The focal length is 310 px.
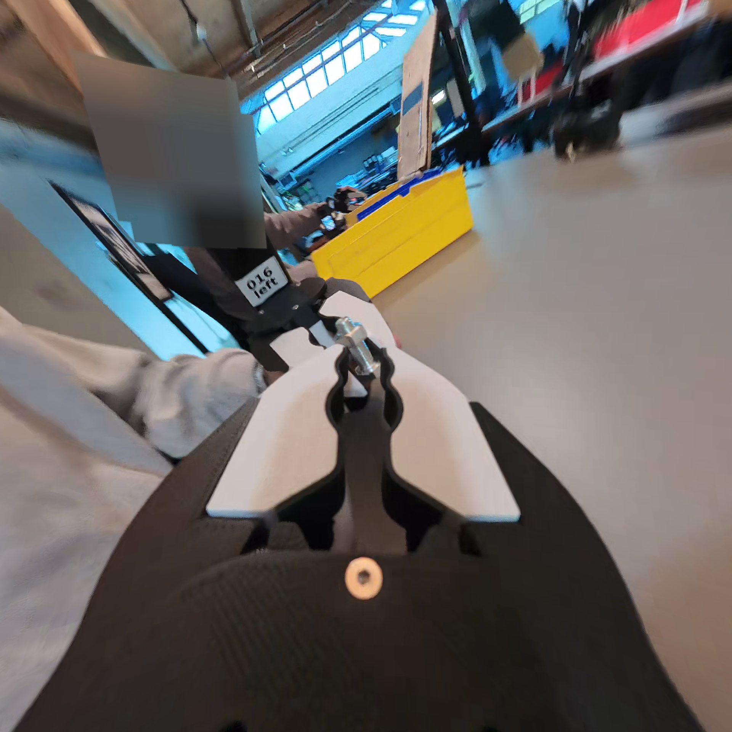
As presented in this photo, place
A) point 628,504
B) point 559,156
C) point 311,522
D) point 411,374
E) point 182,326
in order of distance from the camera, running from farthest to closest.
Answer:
point 182,326 > point 559,156 > point 628,504 > point 411,374 > point 311,522

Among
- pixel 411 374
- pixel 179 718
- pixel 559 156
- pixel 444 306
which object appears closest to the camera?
pixel 179 718

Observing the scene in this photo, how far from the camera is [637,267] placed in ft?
0.875

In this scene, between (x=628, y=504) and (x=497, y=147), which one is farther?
(x=497, y=147)

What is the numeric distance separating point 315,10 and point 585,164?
20.888 ft

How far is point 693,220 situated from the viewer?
0.275 meters

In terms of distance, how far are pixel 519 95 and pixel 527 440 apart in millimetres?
3145

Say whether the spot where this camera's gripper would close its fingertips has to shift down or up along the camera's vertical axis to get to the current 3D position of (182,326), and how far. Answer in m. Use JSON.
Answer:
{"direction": "up", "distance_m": 0.110}

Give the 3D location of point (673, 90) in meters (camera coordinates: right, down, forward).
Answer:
(1.725, -1.546, 1.723)

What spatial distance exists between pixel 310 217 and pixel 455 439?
130.0 cm

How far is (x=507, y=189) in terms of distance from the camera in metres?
0.689

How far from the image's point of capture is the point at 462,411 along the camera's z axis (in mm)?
93

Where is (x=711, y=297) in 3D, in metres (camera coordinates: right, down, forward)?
(0.232, -0.046, 0.206)

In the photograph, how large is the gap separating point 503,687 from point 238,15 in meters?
6.229

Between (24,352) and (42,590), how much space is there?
0.204 m

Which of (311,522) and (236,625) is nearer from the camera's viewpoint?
(236,625)

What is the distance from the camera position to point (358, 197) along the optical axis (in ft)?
3.999

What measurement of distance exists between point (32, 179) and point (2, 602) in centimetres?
493.5

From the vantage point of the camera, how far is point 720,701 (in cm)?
9.4

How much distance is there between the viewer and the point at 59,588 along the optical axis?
21.6 centimetres

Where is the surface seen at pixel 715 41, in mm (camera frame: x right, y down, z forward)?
(1442, -1340, 1269)

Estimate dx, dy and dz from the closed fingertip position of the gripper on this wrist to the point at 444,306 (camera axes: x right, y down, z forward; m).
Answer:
(0.102, -0.069, 0.250)

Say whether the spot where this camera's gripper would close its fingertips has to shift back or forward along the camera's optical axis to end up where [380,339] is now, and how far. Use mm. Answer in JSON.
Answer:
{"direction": "forward", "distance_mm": 36}

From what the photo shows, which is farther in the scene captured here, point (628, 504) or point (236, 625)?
point (628, 504)

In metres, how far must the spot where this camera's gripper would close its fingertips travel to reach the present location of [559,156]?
0.800

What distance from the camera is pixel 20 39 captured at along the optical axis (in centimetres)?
269.5

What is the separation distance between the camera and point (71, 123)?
11.913 ft
